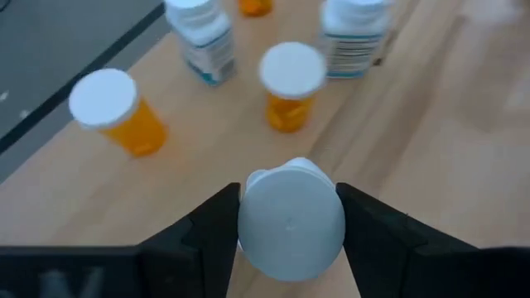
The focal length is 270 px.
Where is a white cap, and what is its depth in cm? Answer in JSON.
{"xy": [293, 62], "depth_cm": 18.2}
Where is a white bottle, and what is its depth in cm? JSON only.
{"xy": [354, 19], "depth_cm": 19.6}
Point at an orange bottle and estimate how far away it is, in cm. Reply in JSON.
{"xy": [111, 111], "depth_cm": 17.1}
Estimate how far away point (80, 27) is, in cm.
136.7
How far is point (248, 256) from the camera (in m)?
0.096
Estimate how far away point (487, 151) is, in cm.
27.3
